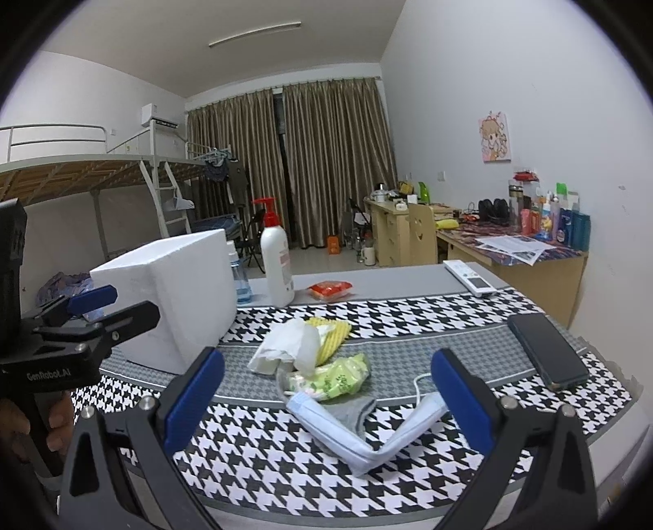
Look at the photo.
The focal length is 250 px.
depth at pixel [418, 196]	270.8 cm
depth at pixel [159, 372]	28.3 cm
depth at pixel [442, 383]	9.0 cm
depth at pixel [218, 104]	311.0 cm
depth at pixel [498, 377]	22.1 cm
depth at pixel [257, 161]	347.9 cm
